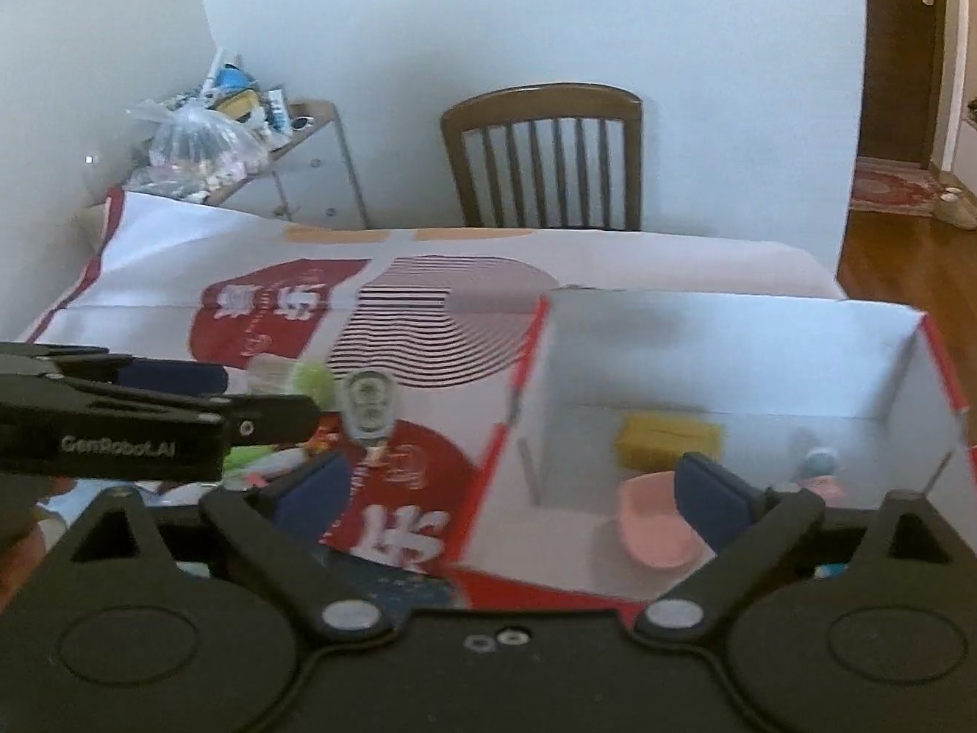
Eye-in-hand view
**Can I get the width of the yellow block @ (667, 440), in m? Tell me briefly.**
The physical width of the yellow block @ (667, 440) comes out to 0.040 metres.

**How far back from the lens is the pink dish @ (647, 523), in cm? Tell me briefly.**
The distance from the camera to the pink dish @ (647, 523) is 32.8 centimetres.

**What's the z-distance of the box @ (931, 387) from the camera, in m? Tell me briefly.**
The box @ (931, 387) appears at a camera distance of 0.278 metres.

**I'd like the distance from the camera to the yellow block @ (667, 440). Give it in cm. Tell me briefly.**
The distance between the lens and the yellow block @ (667, 440) is 35.2 centimetres.

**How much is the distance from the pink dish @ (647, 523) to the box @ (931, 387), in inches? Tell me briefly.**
Measured point to point, the pink dish @ (647, 523) and the box @ (931, 387) are 8.3 inches apart.

